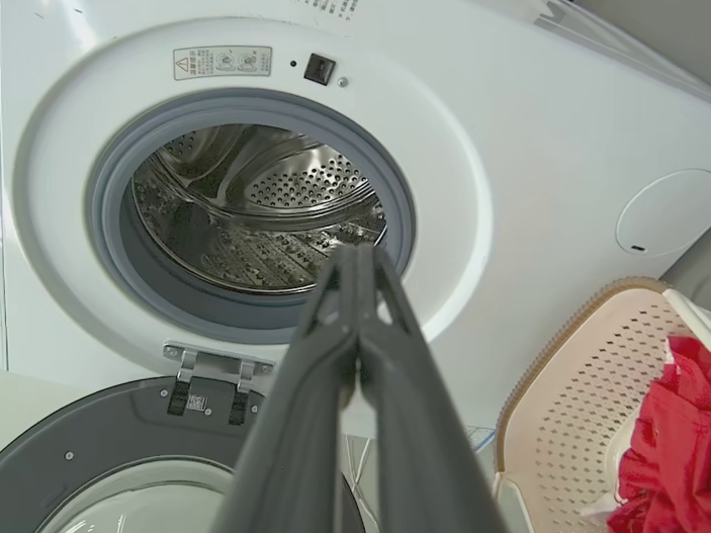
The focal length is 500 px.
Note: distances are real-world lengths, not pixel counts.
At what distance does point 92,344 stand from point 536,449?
555 mm

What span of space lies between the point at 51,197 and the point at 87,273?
0.11 m

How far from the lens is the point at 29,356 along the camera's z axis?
62.6 cm

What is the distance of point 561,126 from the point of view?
1.469 ft

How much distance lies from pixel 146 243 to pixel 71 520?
304 millimetres

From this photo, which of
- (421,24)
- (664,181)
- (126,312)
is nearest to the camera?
(421,24)

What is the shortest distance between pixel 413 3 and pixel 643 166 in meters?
0.28

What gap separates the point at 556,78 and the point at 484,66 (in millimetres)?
66

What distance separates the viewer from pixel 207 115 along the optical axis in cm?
43.6

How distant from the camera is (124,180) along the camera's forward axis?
472 mm

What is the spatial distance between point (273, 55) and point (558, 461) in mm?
561

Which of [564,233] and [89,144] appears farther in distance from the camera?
[564,233]

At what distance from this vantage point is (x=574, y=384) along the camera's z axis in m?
0.59

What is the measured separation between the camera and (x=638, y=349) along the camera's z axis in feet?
1.83

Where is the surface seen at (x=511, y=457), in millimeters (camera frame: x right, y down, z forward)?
(183, 226, 609)

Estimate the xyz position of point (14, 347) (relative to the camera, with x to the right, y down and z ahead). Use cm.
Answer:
(-42.4, 10.0, 61.5)

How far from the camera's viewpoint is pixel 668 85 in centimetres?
43.1

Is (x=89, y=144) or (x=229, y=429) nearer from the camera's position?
(x=89, y=144)

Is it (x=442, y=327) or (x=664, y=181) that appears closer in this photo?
(x=664, y=181)

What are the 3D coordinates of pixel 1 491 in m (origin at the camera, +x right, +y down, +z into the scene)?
(-0.371, 0.235, 0.522)

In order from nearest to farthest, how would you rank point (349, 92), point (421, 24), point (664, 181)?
point (421, 24), point (349, 92), point (664, 181)

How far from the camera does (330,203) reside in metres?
0.96

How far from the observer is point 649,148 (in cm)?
47.0
